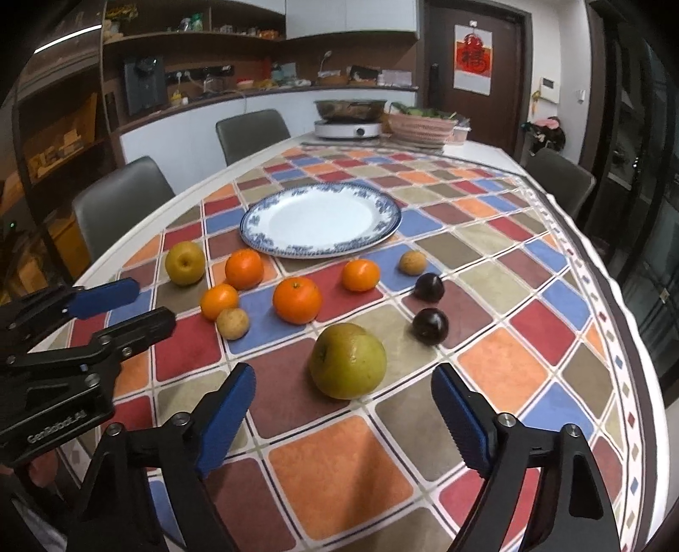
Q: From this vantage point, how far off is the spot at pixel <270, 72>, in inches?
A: Looks like 65.7 inches.
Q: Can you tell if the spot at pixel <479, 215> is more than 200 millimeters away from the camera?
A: Yes
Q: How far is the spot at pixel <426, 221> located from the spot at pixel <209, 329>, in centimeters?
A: That's roughly 30.4 centimeters.
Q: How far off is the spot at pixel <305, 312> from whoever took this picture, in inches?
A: Somewhere near 8.0 inches.
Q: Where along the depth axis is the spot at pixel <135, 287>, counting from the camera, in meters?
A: The spot at pixel <135, 287> sits about 0.141 meters away.
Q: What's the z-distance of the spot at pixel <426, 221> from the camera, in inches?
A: Somewhere near 13.7 inches.
